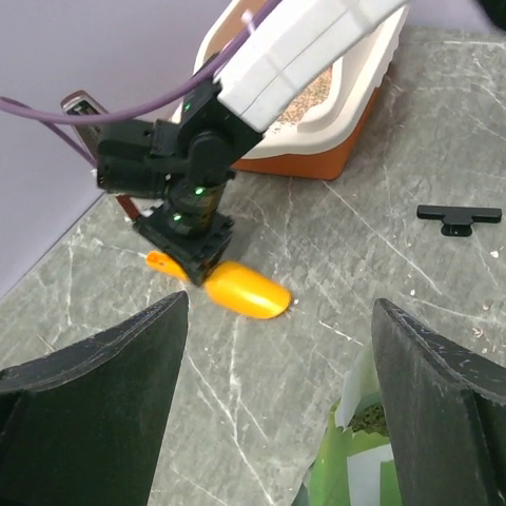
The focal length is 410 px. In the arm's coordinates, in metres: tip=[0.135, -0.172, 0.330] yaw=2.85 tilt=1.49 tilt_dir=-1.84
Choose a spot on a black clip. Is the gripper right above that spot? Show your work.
Black clip: at (458, 218)
Where the gripper would land: (372, 455)
Gap right in the image: about 0.130 m
Gap up in the image: about 0.258 m
Image right, in the arm's axes = (cos(yaw), sin(yaw)) = (cos(2.85), sin(2.85)) = (-0.958, 0.287)
Image up, in the arm's axes = (-sin(yaw), cos(yaw)) = (-0.287, -0.958)
Move = gap right * image right + gap up * image up = 0.130 * (-0.958, 0.287) + 0.258 * (-0.287, -0.958) = (-0.199, -0.210) m
New position = tip + move = (0.135, -0.172) + (-0.199, -0.210) = (-0.064, -0.382) m
Length of the move = sqrt((-0.199)^2 + (-0.210)^2) = 0.289 m
Lined up (within 0.02 m)? 0.289 >= 0.02, so no
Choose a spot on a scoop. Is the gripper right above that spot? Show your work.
Scoop: at (232, 285)
Where the gripper would land: (372, 455)
Gap right in the image: about -0.151 m
Gap up in the image: about 0.192 m
Image right, in the arm's axes = (cos(yaw), sin(yaw)) = (cos(2.85), sin(2.85)) = (-0.958, 0.287)
Image up, in the arm's axes = (-sin(yaw), cos(yaw)) = (-0.287, -0.958)
Move = gap right * image right + gap up * image up = -0.151 * (-0.958, 0.287) + 0.192 * (-0.287, -0.958) = (0.090, -0.227) m
New position = tip + move = (0.135, -0.172) + (0.090, -0.227) = (0.225, -0.399) m
Length of the move = sqrt(0.090^2 + (-0.227)^2) = 0.244 m
Lined up (within 0.02 m)? 0.244 >= 0.02, so no
